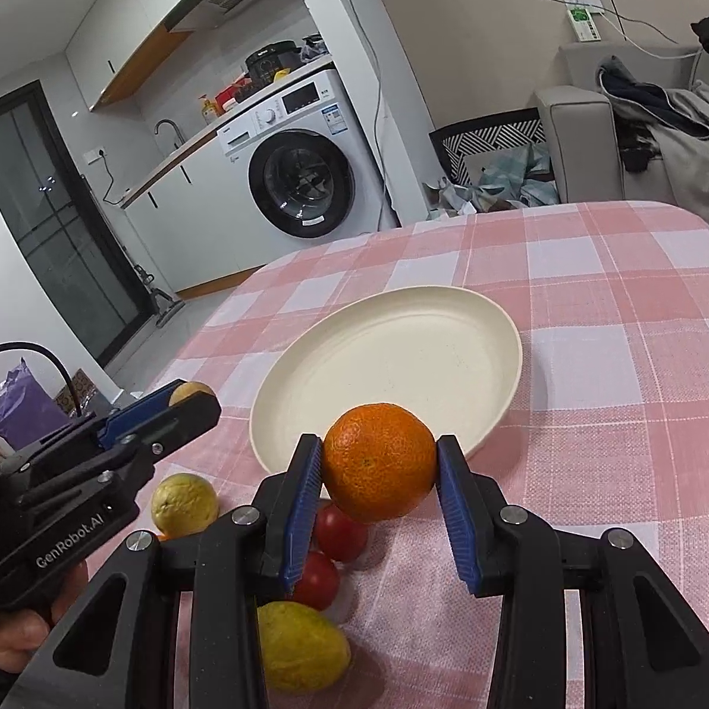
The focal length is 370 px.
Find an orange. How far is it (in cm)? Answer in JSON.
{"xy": [377, 460], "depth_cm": 10.3}
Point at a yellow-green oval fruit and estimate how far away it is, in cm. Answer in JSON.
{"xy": [301, 655], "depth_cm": 10.5}
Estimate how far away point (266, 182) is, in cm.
136.7
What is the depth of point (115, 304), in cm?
195.5
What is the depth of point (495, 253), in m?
0.359
